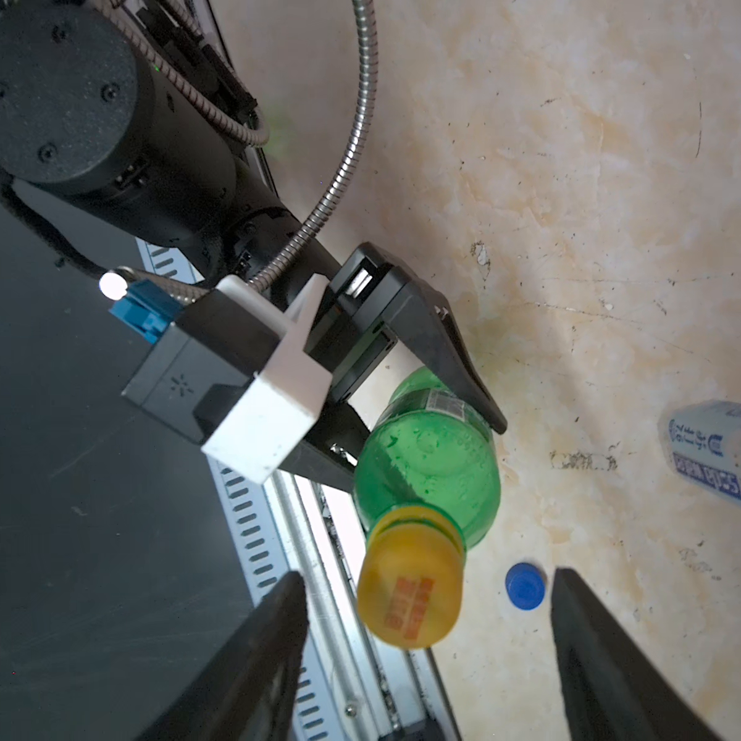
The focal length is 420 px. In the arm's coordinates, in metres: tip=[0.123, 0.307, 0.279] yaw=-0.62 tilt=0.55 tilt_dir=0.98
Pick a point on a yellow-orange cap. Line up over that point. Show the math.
Yellow-orange cap: pixel (410, 593)
Where the gripper would land: (433, 564)
Gap right in the image: about -0.006 m
Gap up in the image: about -0.007 m
Image right, in the arm's axes = (cos(yaw), sin(yaw)) = (cos(-0.62), sin(-0.62)) = (0.814, -0.581)
Image up, in the arm's axes = (-sin(yaw), cos(yaw)) = (0.581, 0.814)
Move = gap right * image right + gap up * image up = -0.006 * (0.814, -0.581) + (-0.007) * (0.581, 0.814) = (-0.009, -0.002) m
Goal = tip + move = (0.123, 0.307) + (-0.009, -0.002) = (0.114, 0.305) m
Length of the move = sqrt((-0.009)^2 + (-0.002)^2) = 0.009 m
Lined up before moving (within 0.02 m)? 0.009 < 0.02, so yes
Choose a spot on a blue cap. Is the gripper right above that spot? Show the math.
Blue cap: pixel (524, 586)
Where the gripper would land: (433, 564)
Gap right in the image: about 0.074 m
Gap up in the image: about -0.100 m
Image right, in the arm's axes = (cos(yaw), sin(yaw)) = (cos(-0.62), sin(-0.62)) = (0.814, -0.581)
Image up, in the arm's axes = (-sin(yaw), cos(yaw)) = (0.581, 0.814)
Move = gap right * image right + gap up * image up = 0.074 * (0.814, -0.581) + (-0.100) * (0.581, 0.814) = (0.002, -0.124) m
Goal = tip + move = (0.123, 0.307) + (0.002, -0.124) = (0.125, 0.183) m
Length of the move = sqrt(0.002^2 + (-0.124)^2) = 0.124 m
Lined up (within 0.02 m)? 0.124 >= 0.02, so no
